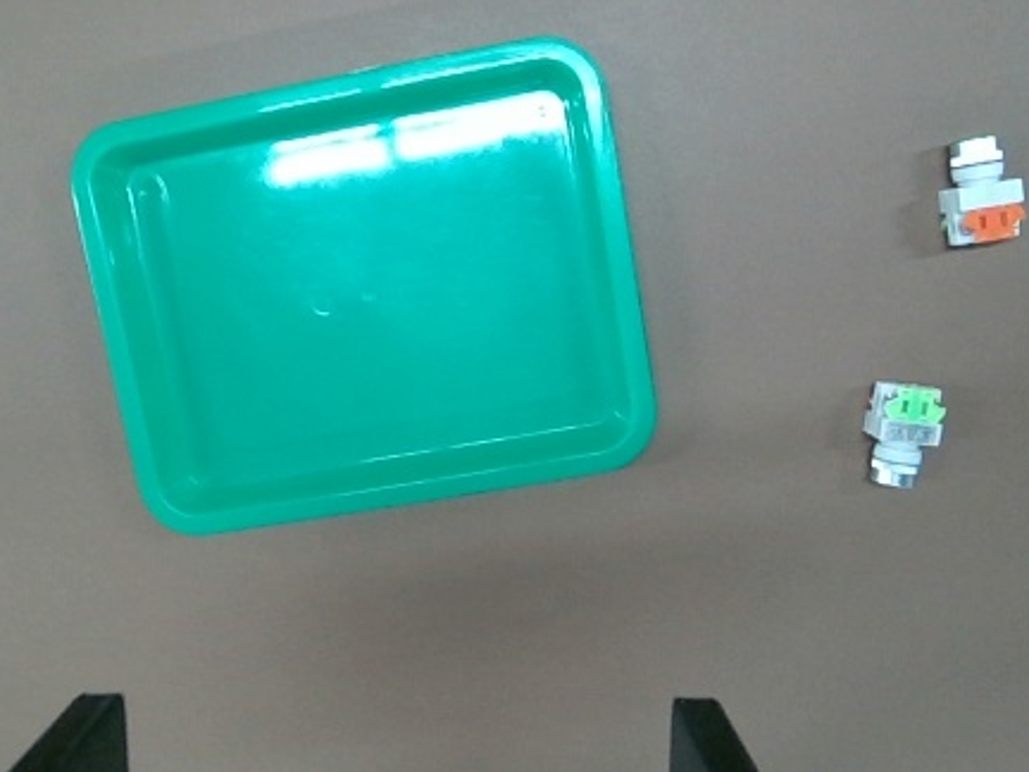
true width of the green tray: 332mm
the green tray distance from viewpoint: 594mm
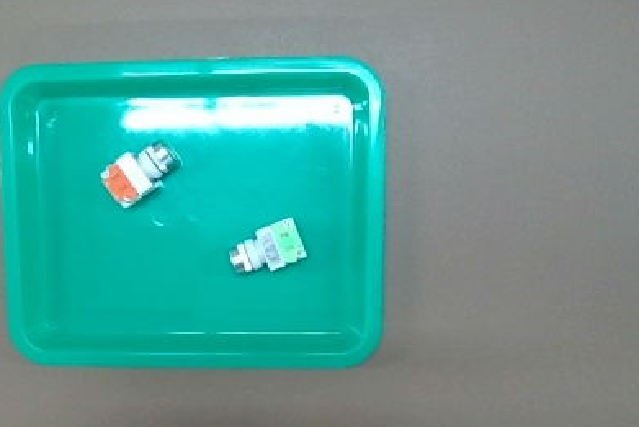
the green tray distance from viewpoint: 586mm
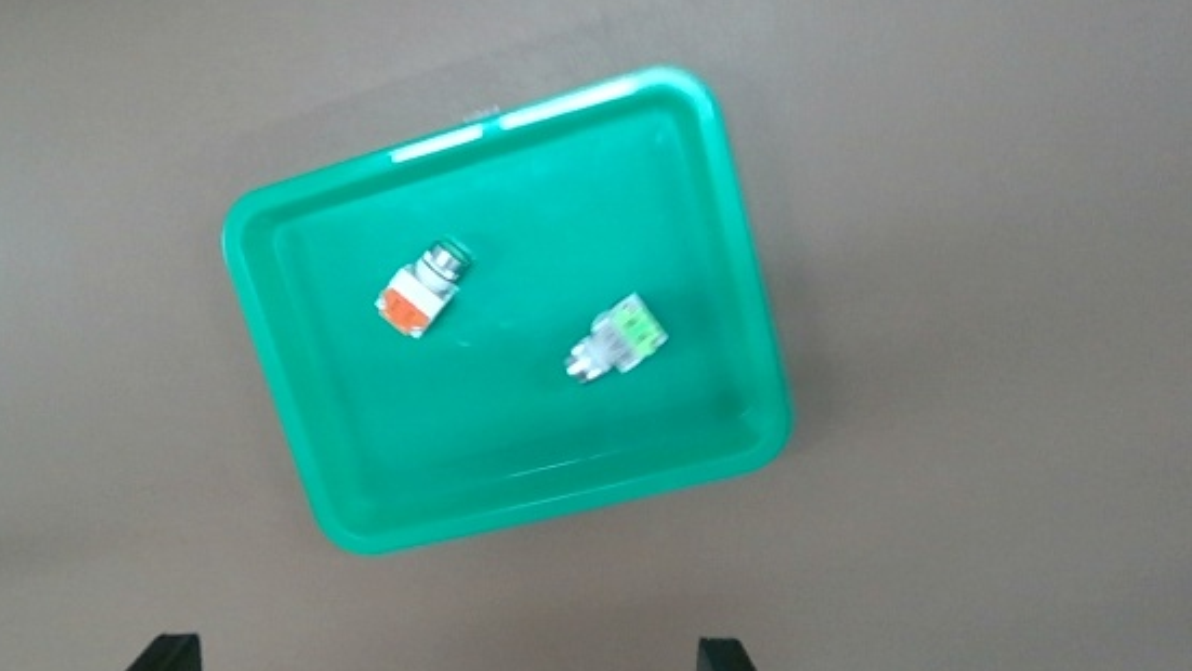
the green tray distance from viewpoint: 547mm
